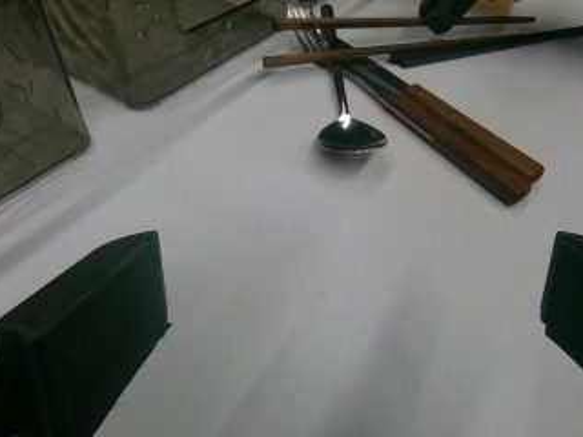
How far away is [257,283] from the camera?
156 millimetres

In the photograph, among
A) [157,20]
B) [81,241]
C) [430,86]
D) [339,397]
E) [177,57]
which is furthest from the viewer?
[430,86]

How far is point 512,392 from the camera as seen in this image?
134 mm

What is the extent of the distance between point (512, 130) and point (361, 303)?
0.546 feet

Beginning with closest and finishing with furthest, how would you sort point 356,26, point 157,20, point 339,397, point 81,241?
point 339,397
point 81,241
point 157,20
point 356,26

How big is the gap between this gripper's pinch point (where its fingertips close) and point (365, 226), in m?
0.069

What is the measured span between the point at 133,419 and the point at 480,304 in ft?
0.432

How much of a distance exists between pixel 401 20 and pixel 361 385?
11.20 inches

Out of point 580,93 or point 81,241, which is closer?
point 81,241

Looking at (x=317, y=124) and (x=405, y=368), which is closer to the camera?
(x=405, y=368)

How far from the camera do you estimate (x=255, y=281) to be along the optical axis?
157 millimetres

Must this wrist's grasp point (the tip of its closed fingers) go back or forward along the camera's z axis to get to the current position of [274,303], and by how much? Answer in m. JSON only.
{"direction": "forward", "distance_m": 0.039}

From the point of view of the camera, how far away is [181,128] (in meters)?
0.215

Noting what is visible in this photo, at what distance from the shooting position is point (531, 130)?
241 mm

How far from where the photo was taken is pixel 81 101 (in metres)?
0.225

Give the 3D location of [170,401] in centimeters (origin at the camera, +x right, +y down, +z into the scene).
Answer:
(-3.8, 5.8, 12.6)

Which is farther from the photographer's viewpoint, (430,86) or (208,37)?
(430,86)

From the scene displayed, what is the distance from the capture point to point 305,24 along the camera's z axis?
28.1 cm

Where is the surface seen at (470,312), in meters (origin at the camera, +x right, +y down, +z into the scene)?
(0.072, 0.038, 0.153)

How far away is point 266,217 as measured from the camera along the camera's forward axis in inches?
7.04

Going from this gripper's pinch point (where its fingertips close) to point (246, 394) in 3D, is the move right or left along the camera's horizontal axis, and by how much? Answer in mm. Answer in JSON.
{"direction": "left", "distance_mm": 32}

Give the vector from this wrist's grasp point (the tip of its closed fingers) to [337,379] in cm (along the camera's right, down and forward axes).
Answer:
(-0.2, 4.9, 2.2)

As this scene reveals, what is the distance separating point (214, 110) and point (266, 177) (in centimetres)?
6.2

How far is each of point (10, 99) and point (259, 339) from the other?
0.133 metres

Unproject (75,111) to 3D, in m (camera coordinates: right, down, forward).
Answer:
(-0.099, -0.049, 0.186)

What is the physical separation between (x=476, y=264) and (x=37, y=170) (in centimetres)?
19.9

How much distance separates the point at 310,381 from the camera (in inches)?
5.21
